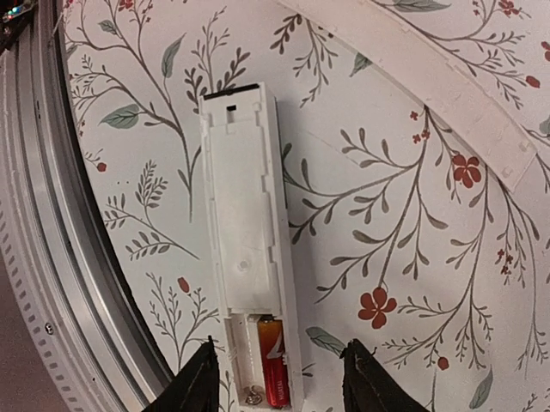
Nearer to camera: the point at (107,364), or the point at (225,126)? the point at (225,126)
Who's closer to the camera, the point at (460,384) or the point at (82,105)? the point at (460,384)
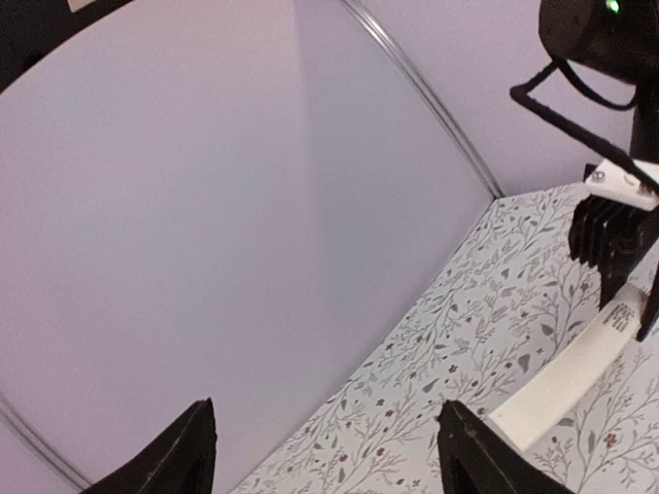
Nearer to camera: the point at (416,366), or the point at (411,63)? the point at (416,366)
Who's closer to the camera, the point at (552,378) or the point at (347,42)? the point at (552,378)
